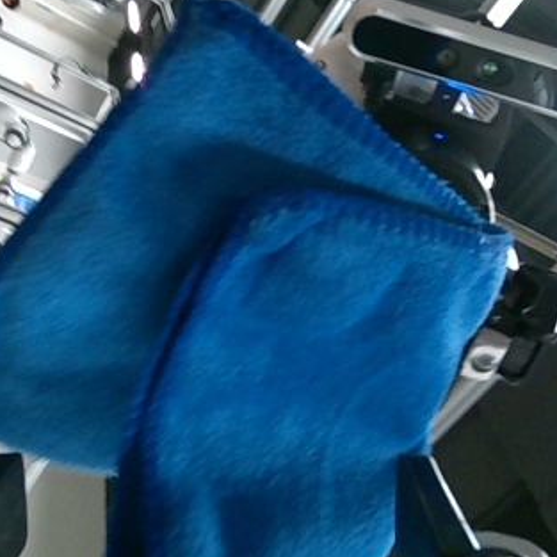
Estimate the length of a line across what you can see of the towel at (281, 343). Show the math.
Actual span ≈ 10.0 cm
Opposite edges: (23, 221), (431, 415)
Span in pixels = √((431 − 23)² + (415 − 221)²) = 452 px
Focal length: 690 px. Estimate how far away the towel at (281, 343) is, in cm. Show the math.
Distance = focal length × actual span / span in pixels = 690 × 10.0 / 452 = 15.3 cm
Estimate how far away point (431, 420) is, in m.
0.160
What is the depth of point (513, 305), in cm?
26.5
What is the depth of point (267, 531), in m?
0.152
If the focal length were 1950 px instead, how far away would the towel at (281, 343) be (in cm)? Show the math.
Distance = focal length × actual span / span in pixels = 1950 × 10.0 / 452 = 43.1 cm
